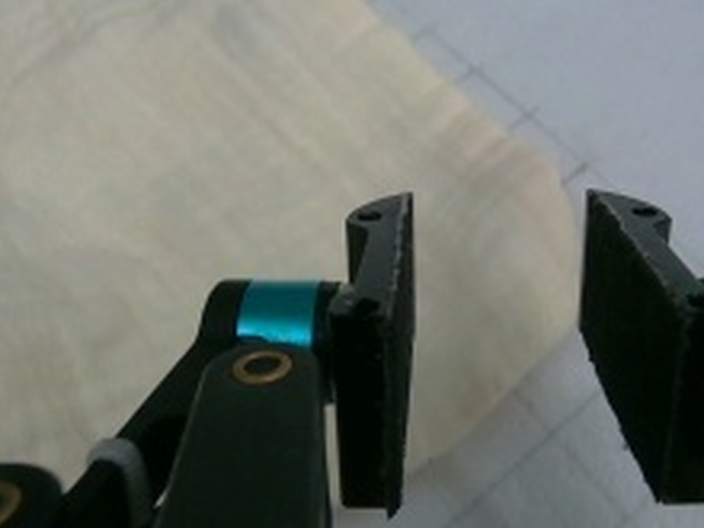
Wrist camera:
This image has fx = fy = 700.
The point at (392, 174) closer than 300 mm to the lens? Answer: Yes
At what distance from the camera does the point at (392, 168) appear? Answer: Estimated at 163 mm.
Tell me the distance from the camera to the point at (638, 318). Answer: It's about 81 mm away.
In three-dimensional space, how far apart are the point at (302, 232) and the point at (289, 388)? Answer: About 95 mm.
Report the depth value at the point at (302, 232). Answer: Roughly 160 mm.
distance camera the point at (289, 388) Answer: Roughly 67 mm.
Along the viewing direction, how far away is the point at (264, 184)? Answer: Approximately 168 mm.
